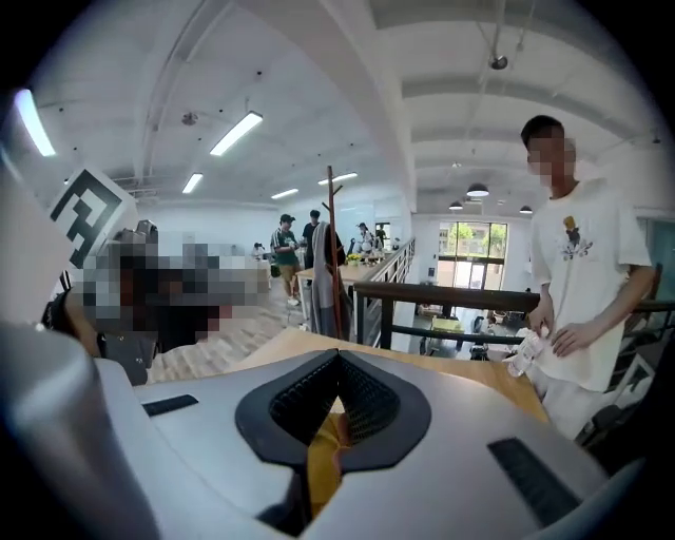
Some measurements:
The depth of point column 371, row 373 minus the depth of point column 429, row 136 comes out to -233.6 cm.
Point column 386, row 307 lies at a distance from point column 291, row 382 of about 69.2 cm.
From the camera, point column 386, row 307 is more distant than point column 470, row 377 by 29.3 cm.
